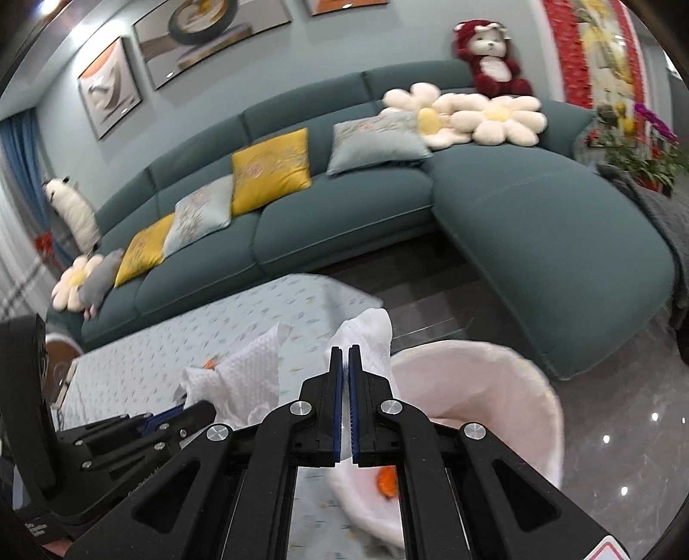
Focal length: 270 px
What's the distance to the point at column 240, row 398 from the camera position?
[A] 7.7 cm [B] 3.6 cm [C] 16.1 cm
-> C
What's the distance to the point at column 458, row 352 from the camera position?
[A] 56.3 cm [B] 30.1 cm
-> B
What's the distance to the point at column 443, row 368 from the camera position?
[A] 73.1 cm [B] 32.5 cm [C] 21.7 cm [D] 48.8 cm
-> B
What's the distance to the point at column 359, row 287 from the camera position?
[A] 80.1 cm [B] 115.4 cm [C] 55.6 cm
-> B
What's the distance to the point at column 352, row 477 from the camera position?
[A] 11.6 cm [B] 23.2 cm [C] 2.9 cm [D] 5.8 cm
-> B
